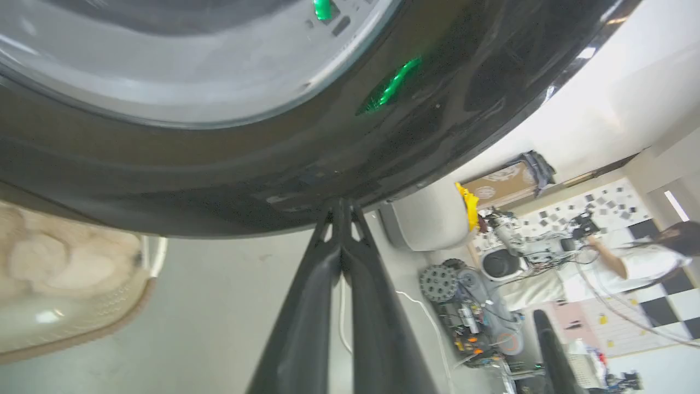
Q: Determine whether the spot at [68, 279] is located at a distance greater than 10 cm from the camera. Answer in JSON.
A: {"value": true}
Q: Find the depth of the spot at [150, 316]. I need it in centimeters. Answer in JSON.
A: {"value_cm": 45.0}
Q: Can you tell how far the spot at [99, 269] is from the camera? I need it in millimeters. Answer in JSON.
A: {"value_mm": 315}
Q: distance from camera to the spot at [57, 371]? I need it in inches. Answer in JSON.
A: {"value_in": 12.9}
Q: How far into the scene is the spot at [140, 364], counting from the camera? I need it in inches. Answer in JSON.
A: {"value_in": 16.1}
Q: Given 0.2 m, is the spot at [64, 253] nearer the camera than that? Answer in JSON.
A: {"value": false}
